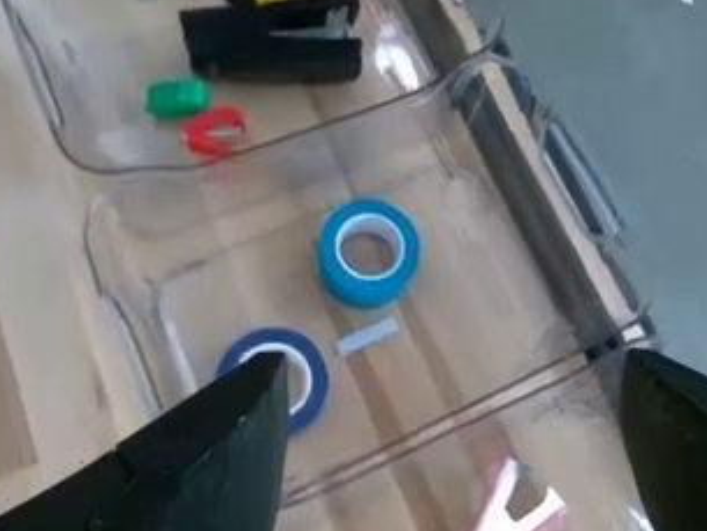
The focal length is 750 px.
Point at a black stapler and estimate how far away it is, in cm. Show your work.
Position in the image: (277, 42)
Edge pixels: (188, 54), (351, 36)
Apparent size = √((351 - 188)² + (54 - 36)²) = 164 px
True size ≈ 10.8 cm
Depth = focal length × true size / apparent size = 750 × 10.8 / 164 = 49.4 cm
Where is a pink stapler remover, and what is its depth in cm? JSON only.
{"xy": [508, 513], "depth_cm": 43.3}
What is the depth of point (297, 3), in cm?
50.3
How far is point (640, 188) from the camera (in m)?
1.557
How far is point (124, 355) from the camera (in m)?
0.437
